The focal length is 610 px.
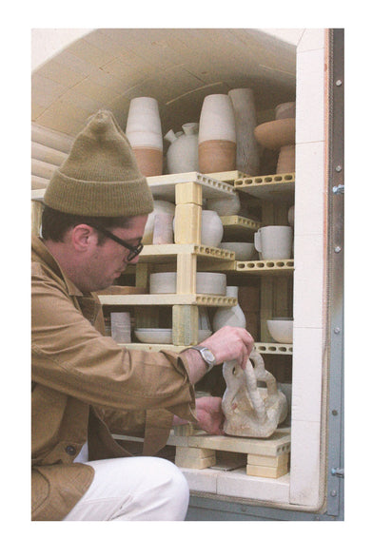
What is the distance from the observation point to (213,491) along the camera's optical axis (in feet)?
6.14

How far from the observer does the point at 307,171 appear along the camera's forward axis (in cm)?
179

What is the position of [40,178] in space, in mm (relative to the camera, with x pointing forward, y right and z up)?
(1948, -464, 321)

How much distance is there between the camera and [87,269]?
1.60 metres

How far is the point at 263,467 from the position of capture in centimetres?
185

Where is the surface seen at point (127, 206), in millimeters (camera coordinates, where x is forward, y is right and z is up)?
(1559, -149, 184)

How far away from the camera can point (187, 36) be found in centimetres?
193

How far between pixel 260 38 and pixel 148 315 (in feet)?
3.21

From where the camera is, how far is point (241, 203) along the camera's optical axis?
2.33m

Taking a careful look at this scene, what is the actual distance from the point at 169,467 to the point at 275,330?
649mm

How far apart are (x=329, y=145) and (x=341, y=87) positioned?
0.54 ft

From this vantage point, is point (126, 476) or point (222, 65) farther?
point (222, 65)

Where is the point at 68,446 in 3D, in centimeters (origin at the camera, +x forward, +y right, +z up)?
(153, -29, -42)

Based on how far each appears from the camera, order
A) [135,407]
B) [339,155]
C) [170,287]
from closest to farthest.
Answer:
[135,407], [339,155], [170,287]

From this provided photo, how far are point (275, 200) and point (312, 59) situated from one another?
24.6 inches

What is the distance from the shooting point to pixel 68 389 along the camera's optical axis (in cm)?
142

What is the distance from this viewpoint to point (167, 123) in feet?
7.75

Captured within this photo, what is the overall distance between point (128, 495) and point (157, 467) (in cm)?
10

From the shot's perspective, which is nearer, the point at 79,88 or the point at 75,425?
the point at 75,425

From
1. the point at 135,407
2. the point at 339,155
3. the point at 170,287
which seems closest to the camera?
the point at 135,407

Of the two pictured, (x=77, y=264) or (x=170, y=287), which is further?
(x=170, y=287)

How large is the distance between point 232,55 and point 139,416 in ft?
3.98

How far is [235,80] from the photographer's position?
2.20 metres
